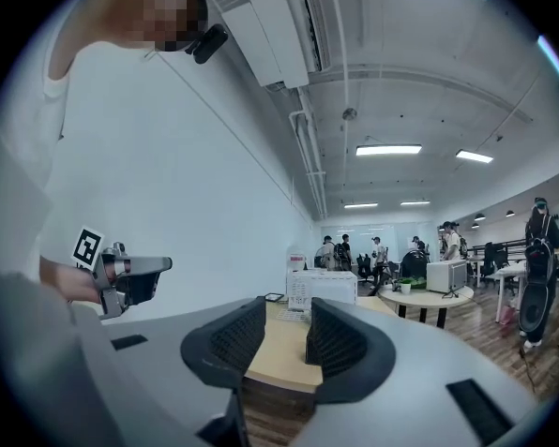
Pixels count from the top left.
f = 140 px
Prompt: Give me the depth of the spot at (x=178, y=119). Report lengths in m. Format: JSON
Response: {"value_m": 0.61}

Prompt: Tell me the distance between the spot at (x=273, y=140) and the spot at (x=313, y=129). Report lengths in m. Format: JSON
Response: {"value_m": 0.67}

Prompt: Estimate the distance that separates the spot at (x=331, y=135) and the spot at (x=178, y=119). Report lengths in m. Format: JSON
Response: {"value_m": 3.19}

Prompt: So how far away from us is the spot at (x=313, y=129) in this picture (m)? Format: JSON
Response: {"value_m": 1.82}

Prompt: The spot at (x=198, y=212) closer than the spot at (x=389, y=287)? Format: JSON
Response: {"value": true}

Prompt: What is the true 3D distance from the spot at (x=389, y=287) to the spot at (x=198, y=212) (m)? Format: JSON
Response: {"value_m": 2.02}

